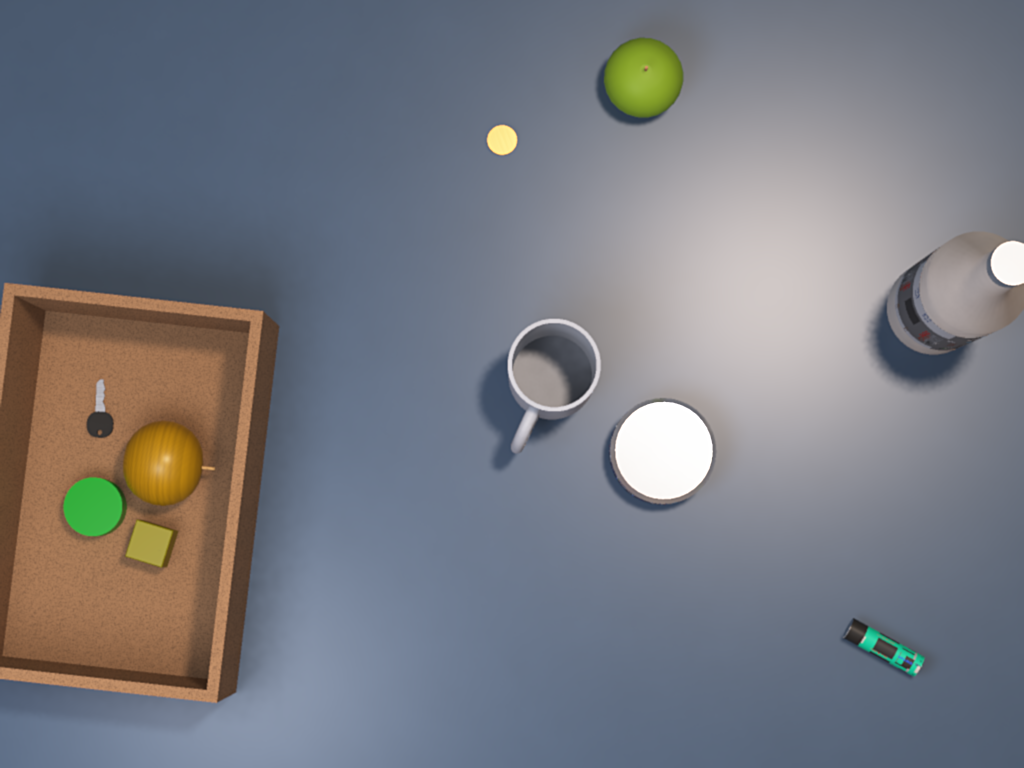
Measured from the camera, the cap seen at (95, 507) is 1.83 m away.
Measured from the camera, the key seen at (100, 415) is 1.85 m away.
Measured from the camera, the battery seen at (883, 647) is 1.83 m away.
